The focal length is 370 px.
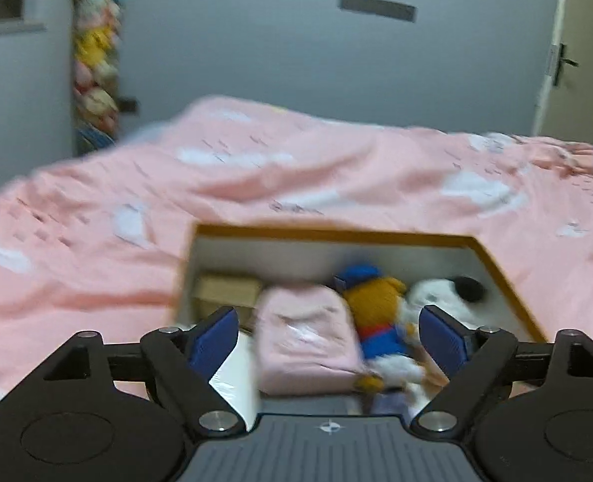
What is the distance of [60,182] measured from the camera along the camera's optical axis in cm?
50.7

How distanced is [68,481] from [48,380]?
32 mm

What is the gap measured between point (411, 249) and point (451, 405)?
32.8cm

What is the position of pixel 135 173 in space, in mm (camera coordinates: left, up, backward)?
(261, 104, -551)

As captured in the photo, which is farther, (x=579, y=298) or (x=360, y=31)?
(x=360, y=31)

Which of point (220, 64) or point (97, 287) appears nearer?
point (97, 287)

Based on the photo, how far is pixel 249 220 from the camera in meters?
0.50

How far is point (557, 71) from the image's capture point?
5.053ft

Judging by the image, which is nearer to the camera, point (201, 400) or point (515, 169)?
point (201, 400)

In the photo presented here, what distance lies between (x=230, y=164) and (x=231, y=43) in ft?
4.83

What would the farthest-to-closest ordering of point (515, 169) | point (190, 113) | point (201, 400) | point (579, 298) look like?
point (190, 113)
point (515, 169)
point (579, 298)
point (201, 400)

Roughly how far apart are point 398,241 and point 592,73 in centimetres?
234.1

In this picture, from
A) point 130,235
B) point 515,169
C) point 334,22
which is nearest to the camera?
point 130,235

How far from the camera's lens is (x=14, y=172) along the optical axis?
4.331ft

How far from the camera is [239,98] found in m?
1.91

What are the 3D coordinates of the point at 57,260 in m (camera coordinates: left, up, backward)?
(0.293, -0.029, -0.386)

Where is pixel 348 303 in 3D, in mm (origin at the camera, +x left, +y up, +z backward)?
(-50, -62, -357)

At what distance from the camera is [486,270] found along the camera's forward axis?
1.147 feet

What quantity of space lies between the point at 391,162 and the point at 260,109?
26.47 inches

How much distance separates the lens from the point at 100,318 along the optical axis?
0.940 ft

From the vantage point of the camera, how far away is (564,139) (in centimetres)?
178.5

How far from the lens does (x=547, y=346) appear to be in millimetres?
80

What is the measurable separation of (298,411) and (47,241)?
14.87 inches
